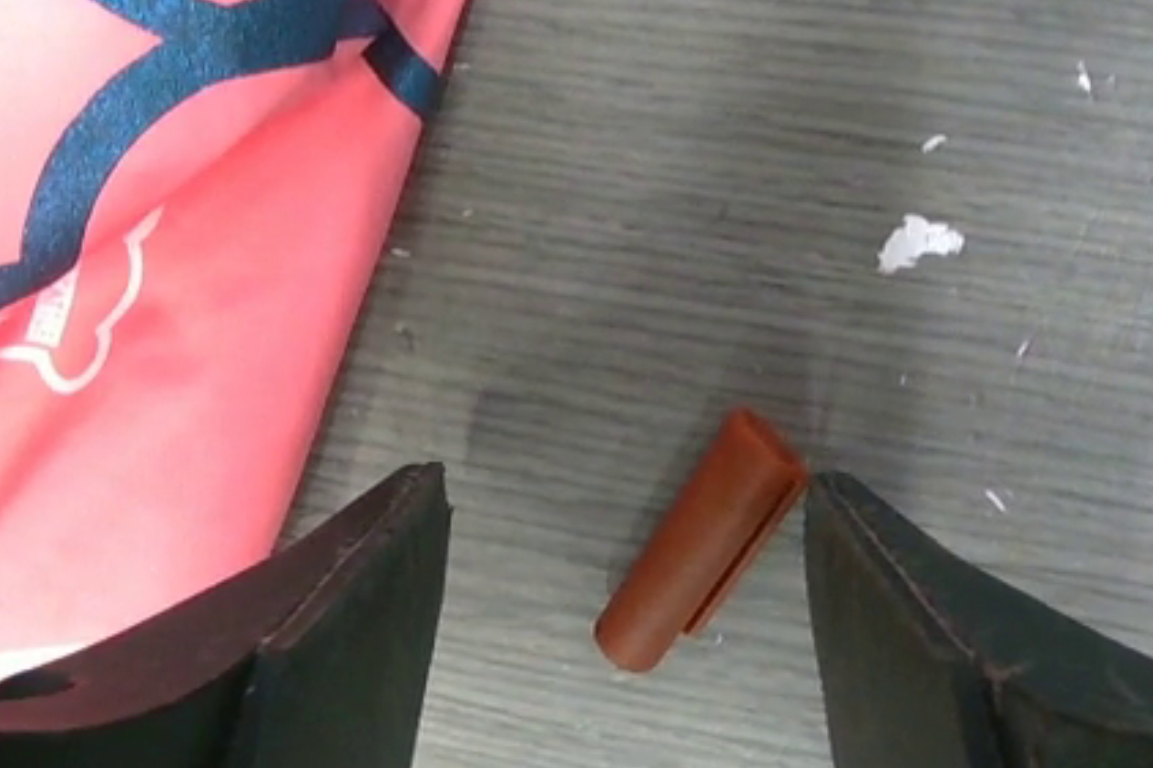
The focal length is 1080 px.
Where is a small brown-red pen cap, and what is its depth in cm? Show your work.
Location: (698, 542)
Edges: (660, 523), (740, 575)
Apparent span = √((740 − 660)² + (575 − 523)²) = 95 px
True span ≈ 1.4 cm
Distance from the camera = focal length × true span ÷ apparent span = 1080 × 1.4 ÷ 95 = 15.9 cm
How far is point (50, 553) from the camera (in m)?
0.141
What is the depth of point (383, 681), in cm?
10.8
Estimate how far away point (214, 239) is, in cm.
13.5
